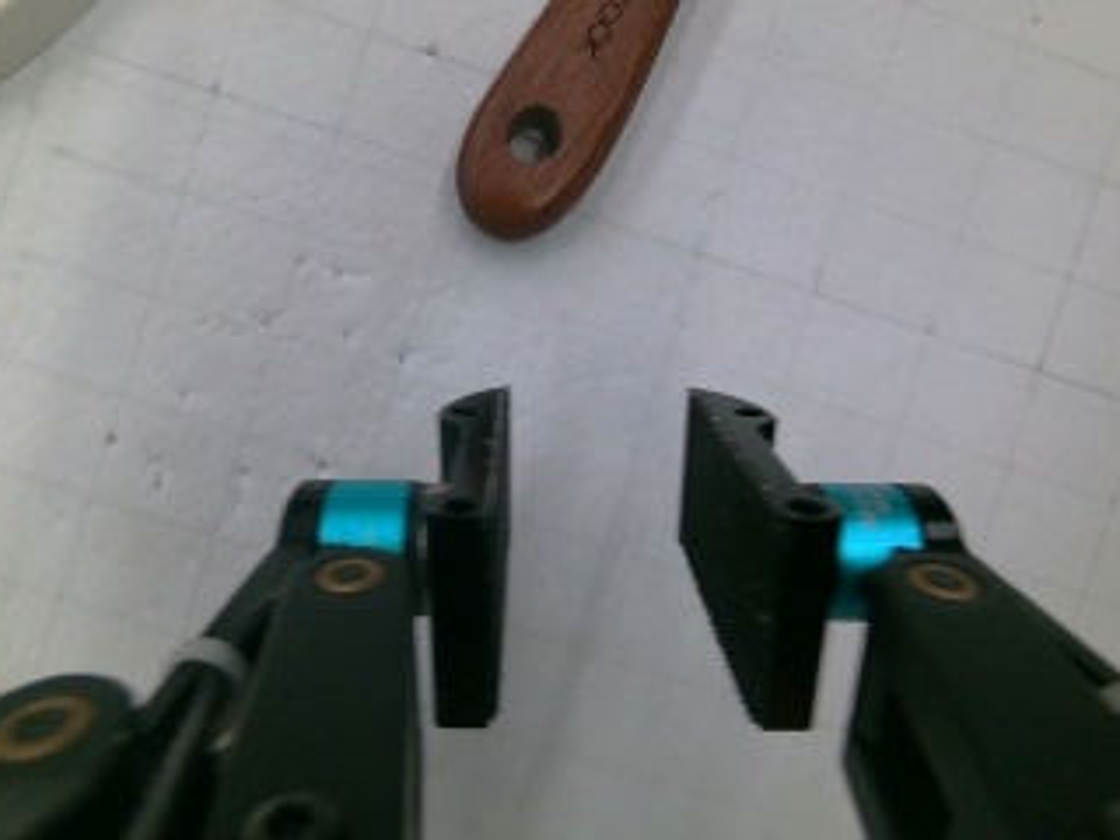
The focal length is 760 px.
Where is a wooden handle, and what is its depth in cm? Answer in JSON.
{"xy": [554, 113], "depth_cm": 12.9}
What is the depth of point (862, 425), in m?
0.147
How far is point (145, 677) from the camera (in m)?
0.142
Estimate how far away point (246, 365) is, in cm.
14.1
